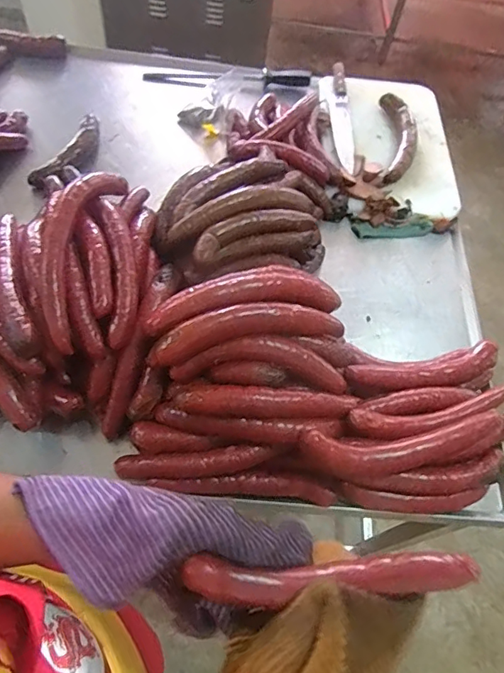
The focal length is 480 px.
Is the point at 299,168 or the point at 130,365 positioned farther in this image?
the point at 299,168

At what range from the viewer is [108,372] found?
701 mm

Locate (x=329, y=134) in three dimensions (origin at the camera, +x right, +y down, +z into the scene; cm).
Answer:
(17.9, -46.4, 113.6)

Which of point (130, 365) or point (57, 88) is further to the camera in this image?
point (57, 88)

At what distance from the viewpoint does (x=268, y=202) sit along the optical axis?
0.819 meters

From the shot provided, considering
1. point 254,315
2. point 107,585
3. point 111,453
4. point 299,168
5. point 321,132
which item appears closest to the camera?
point 107,585

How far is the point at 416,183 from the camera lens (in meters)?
1.072

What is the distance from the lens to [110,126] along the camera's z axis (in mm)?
1099

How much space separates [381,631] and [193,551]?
0.193 metres

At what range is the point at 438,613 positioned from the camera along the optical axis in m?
1.392

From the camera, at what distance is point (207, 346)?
670 mm

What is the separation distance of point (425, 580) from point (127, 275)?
529 millimetres

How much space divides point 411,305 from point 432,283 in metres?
0.073

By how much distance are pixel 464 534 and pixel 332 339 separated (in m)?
1.191

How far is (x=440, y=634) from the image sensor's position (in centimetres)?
136.8

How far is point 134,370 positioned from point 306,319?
263 millimetres

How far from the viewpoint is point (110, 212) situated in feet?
2.396

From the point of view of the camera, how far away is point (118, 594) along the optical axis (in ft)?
1.403

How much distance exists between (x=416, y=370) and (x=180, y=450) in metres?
0.403

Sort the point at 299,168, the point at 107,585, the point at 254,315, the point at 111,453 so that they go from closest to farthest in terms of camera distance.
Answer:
the point at 107,585
the point at 254,315
the point at 111,453
the point at 299,168

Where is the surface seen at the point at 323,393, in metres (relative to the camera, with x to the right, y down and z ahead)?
(0.104, 0.084, 0.701)

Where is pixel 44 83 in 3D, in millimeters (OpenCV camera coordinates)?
(-483, -588, 1151)

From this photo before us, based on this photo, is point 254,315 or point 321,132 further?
point 321,132
